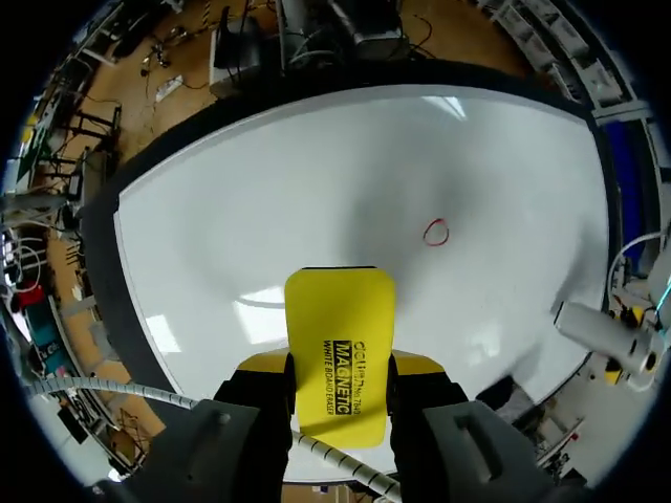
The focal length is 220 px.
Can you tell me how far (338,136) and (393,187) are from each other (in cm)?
6.9

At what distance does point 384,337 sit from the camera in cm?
8.7

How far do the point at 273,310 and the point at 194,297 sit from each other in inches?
3.70

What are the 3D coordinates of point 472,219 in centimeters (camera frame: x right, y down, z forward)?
(13.3, -3.8, 19.4)

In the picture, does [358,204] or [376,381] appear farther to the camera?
[358,204]

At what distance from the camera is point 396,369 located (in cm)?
7.9

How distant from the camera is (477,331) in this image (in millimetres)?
214

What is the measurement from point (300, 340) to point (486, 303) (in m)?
0.221

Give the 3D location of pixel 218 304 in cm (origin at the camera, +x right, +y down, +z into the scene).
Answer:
(-12.7, 5.0, 20.2)

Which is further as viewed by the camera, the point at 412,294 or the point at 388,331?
the point at 412,294

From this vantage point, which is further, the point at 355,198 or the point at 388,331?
the point at 355,198

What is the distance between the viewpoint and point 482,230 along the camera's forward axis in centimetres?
19.6

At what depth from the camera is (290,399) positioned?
74mm

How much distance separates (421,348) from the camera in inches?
8.43

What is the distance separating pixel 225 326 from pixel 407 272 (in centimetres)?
19.4

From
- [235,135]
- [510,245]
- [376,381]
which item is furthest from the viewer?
[510,245]

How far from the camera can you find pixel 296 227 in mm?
192

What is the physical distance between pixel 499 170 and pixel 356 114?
166 mm

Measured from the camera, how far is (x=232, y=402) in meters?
0.055

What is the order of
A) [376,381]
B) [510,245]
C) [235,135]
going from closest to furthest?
[376,381] < [235,135] < [510,245]

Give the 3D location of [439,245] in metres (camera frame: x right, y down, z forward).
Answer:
(0.095, -0.010, 0.197)

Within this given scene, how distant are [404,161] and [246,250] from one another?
16.8cm

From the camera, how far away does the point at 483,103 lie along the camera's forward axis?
6.77 inches
